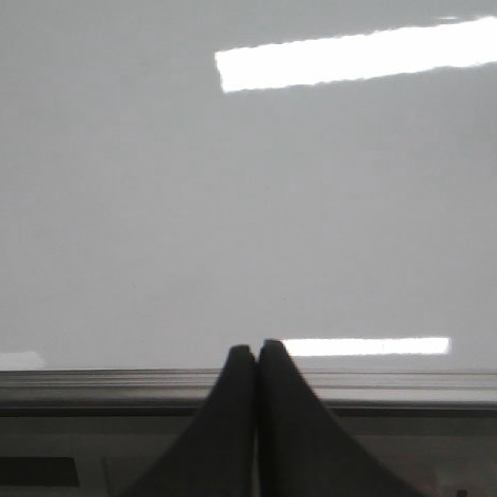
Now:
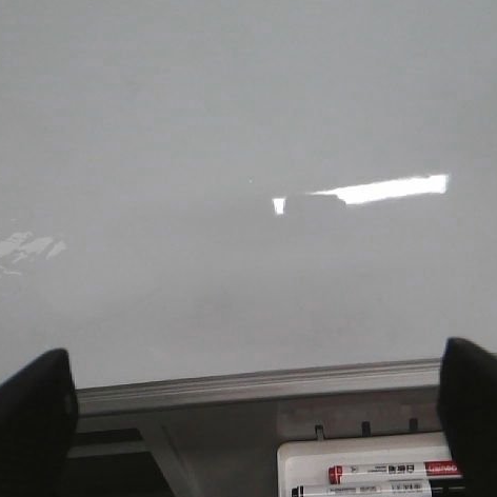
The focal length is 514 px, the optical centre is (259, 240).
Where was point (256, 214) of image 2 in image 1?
[248, 194]
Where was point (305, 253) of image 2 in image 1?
[295, 238]
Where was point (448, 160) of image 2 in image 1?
[447, 158]
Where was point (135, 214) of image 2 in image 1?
[124, 184]
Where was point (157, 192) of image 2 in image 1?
[151, 164]
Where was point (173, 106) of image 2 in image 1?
[181, 88]
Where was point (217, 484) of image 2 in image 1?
out of view
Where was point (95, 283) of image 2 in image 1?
[67, 251]
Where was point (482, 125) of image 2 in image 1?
[482, 128]
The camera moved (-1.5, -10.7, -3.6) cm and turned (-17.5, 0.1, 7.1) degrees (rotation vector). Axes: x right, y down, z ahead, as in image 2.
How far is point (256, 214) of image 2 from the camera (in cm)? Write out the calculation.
Match in image 1: (248, 194)
Lens distortion: small
Corrected for the turn = (248, 194) rotated by (17.5, -0.1, -7.1) degrees = (230, 28)
Disparity in y = 28 - 214 = -186 px
Pixels from centre = 28 - 240 = -212 px
Depth = (focal length * move down - pixels from centre * move ahead) / disparity = (514 * (-10.7) - (-212) * (-3.6)) / (-186) = (-5499.8 - 763.2) / (-186) = -6263 / (-186) = 33.7 cm
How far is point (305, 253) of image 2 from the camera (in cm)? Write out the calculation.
Match in image 1: (295, 238)
Lens distortion: small
Corrected for the turn = (295, 238) rotated by (17.5, -0.1, -7.1) degrees = (285, 71)
Disparity in y = 71 - 253 = -182 px
Pixels from centre = 71 - 240 = -169 px
Depth = (focal length * move down - pixels from centre * move ahead) / disparity = (514 * (-10.7) - (-169) * (-3.6)) / (-182) = (-5499.8 - 608.4) / (-182) = -6108.2 / (-182) = 33.6 cm
